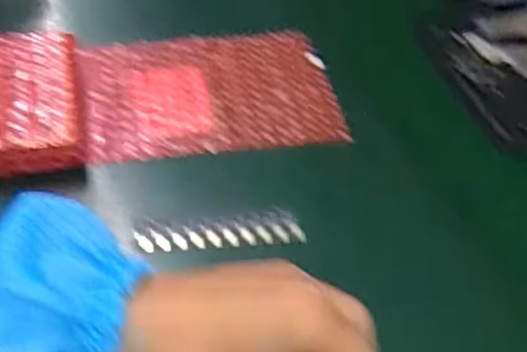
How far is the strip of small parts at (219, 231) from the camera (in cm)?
40.6
